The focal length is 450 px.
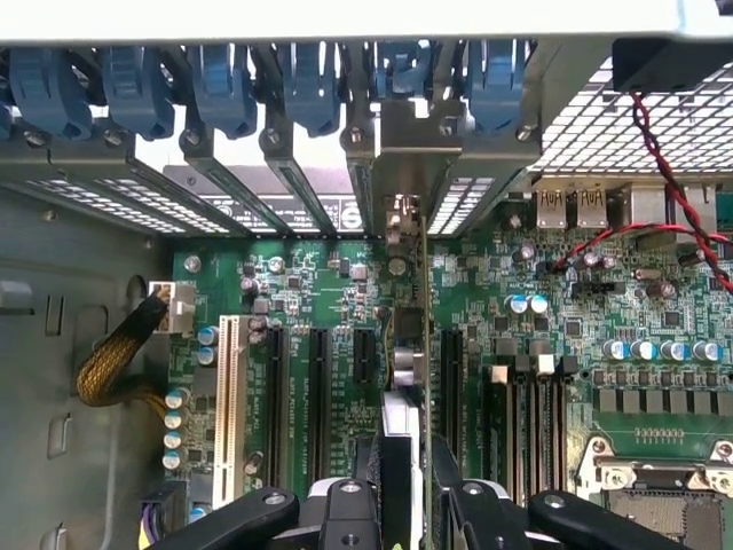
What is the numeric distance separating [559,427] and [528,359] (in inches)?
1.54

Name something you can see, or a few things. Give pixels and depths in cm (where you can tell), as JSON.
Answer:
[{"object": "blue slot latches", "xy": [309, 81], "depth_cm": 9.6}, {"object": "gpu", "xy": [403, 368]}, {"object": "motherboard", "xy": [550, 343], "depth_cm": 21.0}]

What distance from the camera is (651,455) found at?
0.204 m

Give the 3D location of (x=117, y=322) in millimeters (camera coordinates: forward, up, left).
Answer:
(191, -18, 106)

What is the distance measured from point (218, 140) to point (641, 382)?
20.7 cm

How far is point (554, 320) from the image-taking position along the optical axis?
21.2cm

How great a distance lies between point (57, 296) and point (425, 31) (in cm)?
15.2

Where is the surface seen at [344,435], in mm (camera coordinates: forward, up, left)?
(212, -73, 10)

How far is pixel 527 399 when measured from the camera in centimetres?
20.3

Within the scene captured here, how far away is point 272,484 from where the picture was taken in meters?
0.210

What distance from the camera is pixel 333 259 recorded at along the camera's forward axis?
220mm

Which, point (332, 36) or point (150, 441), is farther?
point (150, 441)

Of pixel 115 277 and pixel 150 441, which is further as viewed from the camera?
pixel 150 441

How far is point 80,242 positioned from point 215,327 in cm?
7.1

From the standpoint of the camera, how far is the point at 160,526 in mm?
187

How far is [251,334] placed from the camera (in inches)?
8.27

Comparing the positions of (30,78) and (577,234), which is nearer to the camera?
(30,78)

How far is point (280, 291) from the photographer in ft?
0.721
